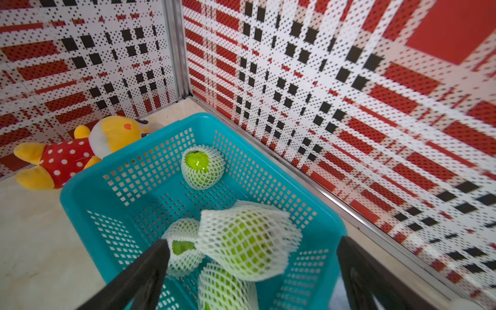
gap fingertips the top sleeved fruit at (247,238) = 0.123 metres
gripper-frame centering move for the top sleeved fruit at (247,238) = left 0.005 metres, down 0.093 metres
